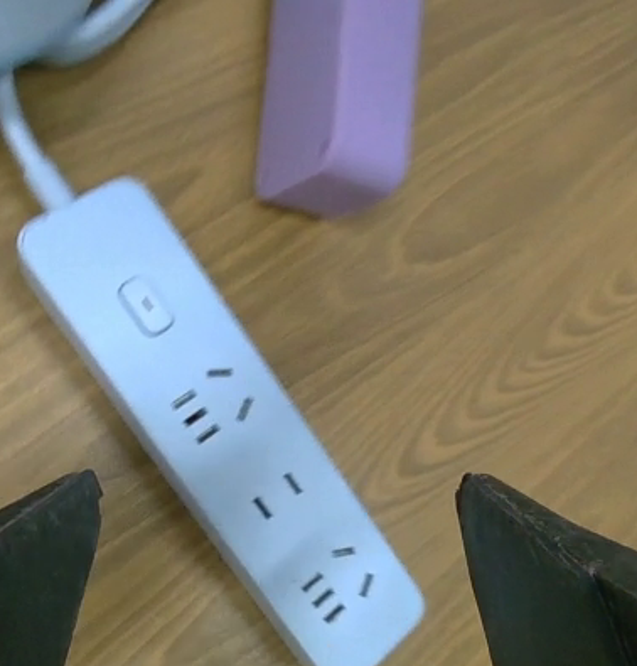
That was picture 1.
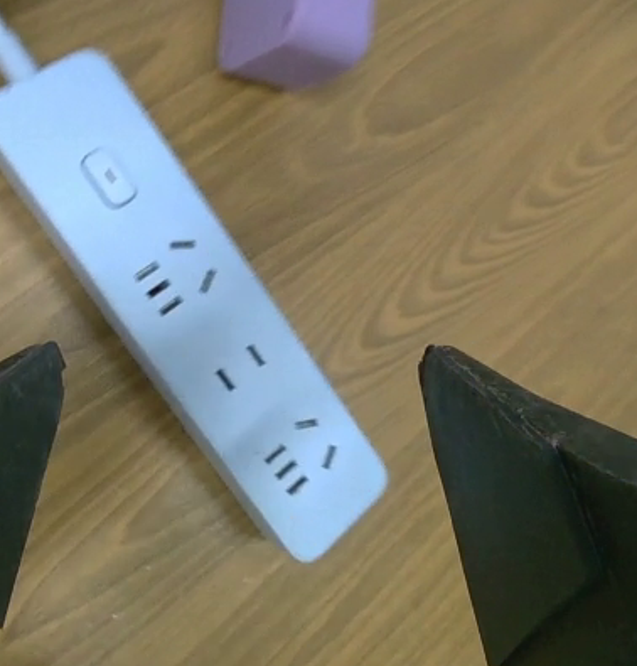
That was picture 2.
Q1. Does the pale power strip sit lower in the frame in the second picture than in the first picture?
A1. no

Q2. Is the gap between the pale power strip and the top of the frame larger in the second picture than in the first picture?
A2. no

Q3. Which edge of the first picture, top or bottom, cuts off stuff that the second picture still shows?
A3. bottom

